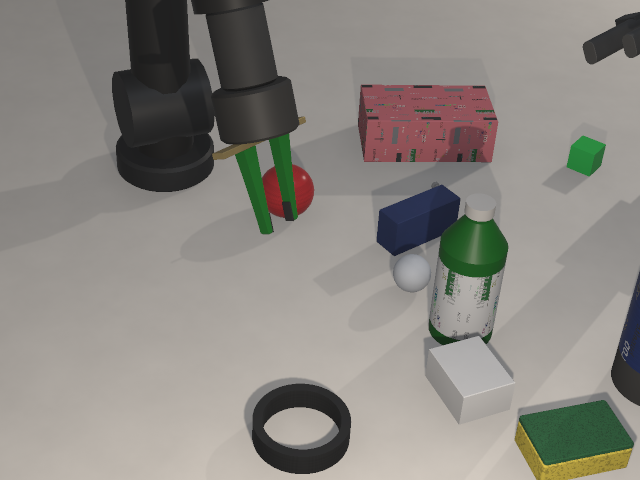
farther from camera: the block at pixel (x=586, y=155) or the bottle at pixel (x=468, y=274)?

the block

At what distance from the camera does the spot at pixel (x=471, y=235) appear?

42.9 in

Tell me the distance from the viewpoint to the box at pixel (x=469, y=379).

42.3 in

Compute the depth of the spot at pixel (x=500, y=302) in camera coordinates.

48.4 in

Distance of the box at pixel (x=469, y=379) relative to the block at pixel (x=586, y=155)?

18.6 in

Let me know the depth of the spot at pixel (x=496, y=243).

43.2 in

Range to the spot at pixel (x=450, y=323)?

45.1 in

